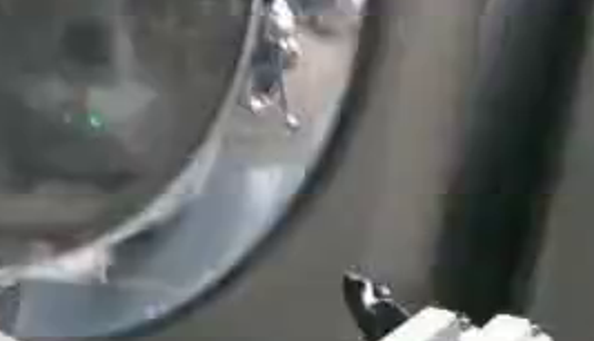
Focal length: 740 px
Tell me how far into the scene pixel (339, 67) sits, measured from the camera.
a. 49.7 cm
b. 30.9 cm
Answer: a
Tell me how far into the scene pixel (459, 32) sits, measured from the camera.
a. 32.5 cm
b. 20.0 cm
c. 52.8 cm
d. 85.7 cm
Answer: c
Tell me how far into the scene pixel (332, 105) sits, measured from the camera.
a. 83.4 cm
b. 50.4 cm
Answer: b
Tell me how far into the scene pixel (276, 161) sits, measured from the camera.
a. 11.1 cm
b. 23.9 cm
c. 51.2 cm
d. 5.2 cm
Answer: c
Tell me how far into the scene pixel (552, 326) sits, measured from the camera.
a. 143.0 cm
b. 86.9 cm
c. 52.8 cm
Answer: c
